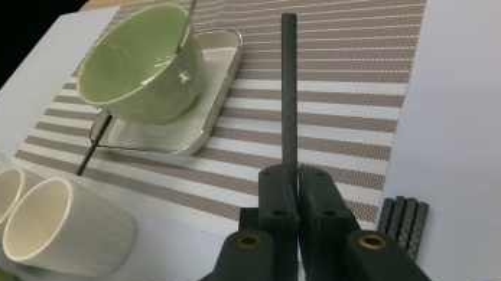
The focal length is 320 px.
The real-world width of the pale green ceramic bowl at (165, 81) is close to 0.113 metres.
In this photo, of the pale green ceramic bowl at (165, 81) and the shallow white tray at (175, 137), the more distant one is the shallow white tray.
